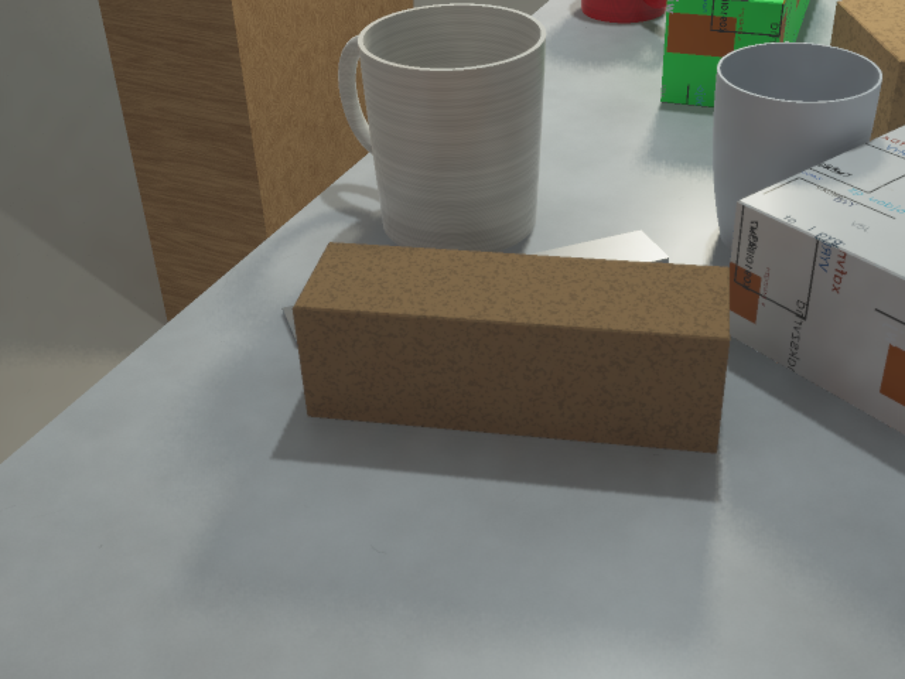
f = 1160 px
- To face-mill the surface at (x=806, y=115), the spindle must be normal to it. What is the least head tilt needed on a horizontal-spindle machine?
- 0°
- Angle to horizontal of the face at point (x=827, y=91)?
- 88°
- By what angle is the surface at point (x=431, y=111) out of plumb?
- 2°
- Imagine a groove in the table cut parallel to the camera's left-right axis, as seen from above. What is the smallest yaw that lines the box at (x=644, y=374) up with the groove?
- 11°
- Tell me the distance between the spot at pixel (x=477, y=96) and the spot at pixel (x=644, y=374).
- 17.3 centimeters
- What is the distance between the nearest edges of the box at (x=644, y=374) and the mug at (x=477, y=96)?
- 8.3 centimeters
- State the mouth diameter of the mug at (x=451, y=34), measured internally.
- 8.9 centimeters
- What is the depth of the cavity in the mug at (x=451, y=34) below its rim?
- 9.7 centimeters
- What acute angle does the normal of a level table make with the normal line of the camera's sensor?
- 55°
